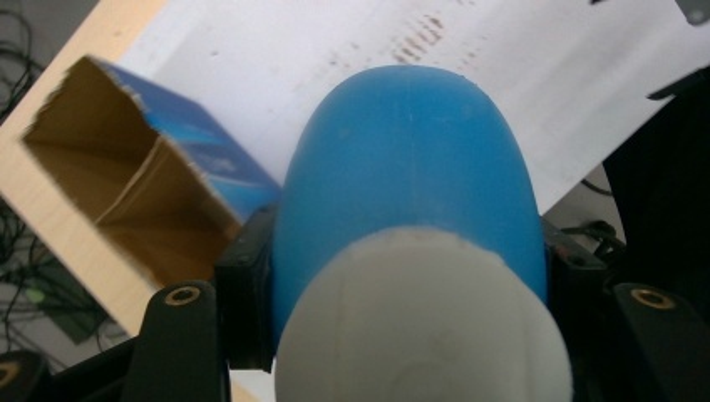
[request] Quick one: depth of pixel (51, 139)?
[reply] 32.4 centimetres
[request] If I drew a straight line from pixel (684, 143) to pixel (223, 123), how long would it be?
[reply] 59.9 centimetres
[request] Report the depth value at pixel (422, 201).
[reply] 6.7 centimetres
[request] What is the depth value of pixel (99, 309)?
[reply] 122.8 centimetres
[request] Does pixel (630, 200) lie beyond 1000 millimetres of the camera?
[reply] no
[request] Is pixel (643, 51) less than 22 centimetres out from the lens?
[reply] no
